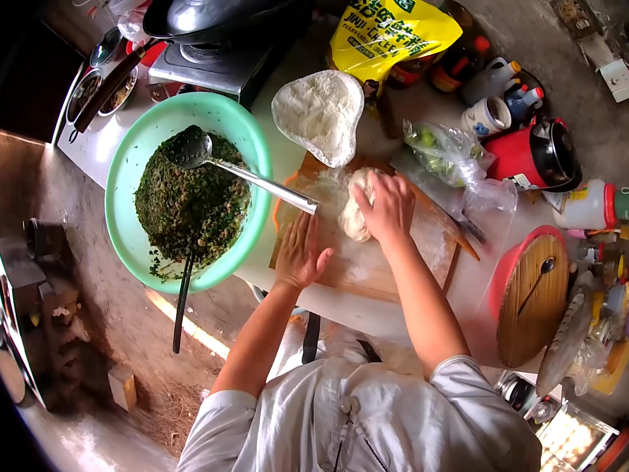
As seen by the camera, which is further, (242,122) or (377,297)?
(377,297)

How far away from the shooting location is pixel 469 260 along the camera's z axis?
1.719ft

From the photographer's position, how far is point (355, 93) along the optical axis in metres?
0.41

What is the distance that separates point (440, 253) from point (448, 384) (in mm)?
337

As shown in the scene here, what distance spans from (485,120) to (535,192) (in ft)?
1.03

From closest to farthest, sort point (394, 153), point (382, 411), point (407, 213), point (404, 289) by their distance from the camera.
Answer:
point (382, 411)
point (404, 289)
point (407, 213)
point (394, 153)

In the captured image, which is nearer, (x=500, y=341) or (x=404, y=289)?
(x=404, y=289)

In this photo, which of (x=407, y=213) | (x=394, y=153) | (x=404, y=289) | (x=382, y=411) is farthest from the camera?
(x=394, y=153)

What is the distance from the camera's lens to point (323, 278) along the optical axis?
0.50 meters

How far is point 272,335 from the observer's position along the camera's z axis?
352mm

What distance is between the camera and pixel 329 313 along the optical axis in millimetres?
511

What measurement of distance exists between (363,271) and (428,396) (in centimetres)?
29.9

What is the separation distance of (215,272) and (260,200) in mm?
144

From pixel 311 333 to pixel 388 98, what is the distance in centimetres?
58.6

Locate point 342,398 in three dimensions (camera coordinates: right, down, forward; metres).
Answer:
(0.027, 0.188, 0.231)

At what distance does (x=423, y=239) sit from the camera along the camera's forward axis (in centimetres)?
49.2

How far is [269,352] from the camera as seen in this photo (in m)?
0.34

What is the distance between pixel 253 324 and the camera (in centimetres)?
36.1

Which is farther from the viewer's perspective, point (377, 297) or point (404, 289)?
point (377, 297)

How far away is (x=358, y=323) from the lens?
50.9cm

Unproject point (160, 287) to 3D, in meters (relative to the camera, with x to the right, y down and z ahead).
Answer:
(-0.286, 0.094, 0.373)

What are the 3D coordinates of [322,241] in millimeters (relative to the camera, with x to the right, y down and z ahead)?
(15, 11, 475)

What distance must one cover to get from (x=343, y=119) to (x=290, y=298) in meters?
0.35
